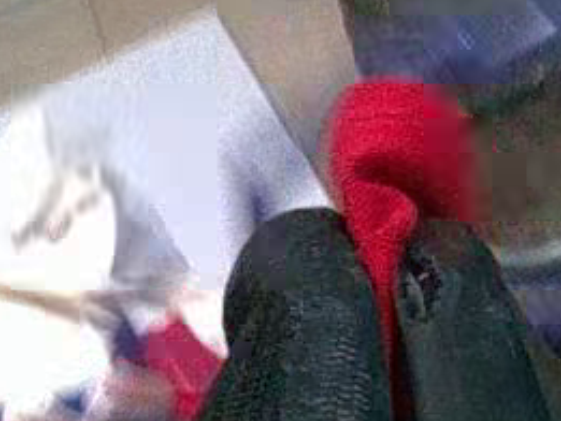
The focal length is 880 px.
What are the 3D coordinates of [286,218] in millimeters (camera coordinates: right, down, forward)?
(1, 1, 89)

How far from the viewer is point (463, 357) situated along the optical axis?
0.220ft

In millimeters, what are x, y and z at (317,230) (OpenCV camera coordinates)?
(3, 2, 84)

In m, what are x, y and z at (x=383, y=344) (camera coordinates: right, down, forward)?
(0.008, 0.011, 0.072)

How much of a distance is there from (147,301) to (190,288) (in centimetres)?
2.0

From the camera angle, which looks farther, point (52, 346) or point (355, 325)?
point (52, 346)

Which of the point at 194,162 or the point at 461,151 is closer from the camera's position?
the point at 461,151

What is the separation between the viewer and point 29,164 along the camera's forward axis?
0.453 m

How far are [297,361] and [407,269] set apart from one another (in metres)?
0.018

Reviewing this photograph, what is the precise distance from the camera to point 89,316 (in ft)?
1.266

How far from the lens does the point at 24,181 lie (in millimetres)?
445

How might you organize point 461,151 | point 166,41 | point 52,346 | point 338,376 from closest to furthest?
point 338,376, point 461,151, point 52,346, point 166,41

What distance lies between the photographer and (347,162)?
9.2cm

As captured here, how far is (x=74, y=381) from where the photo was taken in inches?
13.88

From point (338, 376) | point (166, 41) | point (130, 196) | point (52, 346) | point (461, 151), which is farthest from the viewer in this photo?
point (166, 41)

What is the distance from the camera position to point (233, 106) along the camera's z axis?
1.622ft

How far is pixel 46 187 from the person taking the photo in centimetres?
44.8

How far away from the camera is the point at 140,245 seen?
0.435 meters

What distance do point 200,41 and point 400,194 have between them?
19.25 inches

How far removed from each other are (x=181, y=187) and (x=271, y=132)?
5.6 cm
